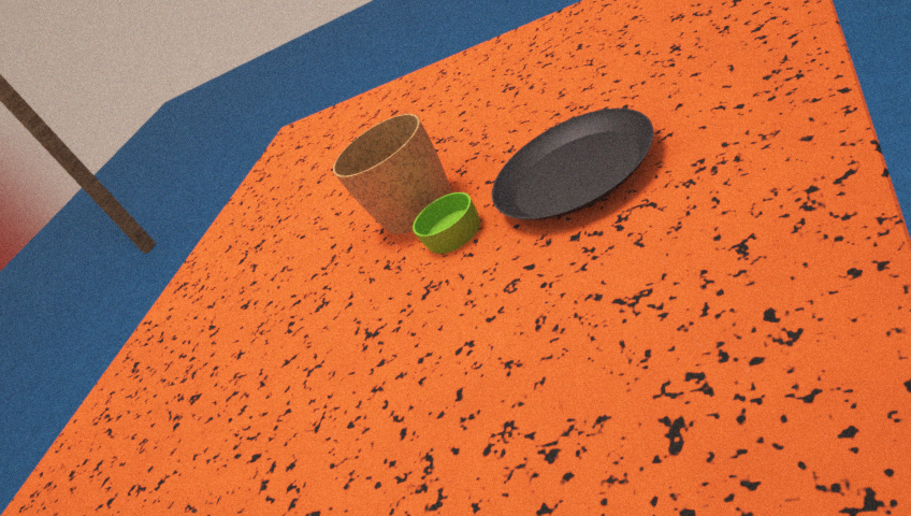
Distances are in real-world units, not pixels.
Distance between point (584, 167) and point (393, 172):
169 millimetres
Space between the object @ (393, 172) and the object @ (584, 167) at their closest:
62 millimetres
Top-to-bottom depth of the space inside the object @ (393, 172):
75 millimetres
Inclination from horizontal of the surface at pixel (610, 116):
44°
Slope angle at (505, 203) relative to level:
40°
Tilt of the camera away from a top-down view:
60°
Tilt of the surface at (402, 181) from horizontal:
85°
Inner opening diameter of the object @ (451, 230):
55 millimetres
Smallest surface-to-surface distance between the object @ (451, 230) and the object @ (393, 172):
15 millimetres
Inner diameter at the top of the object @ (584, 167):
143 millimetres
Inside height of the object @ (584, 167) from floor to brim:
13 millimetres
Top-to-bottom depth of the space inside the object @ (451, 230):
18 millimetres
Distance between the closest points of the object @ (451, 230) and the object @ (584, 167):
17 millimetres
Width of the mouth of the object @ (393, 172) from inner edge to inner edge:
91 millimetres
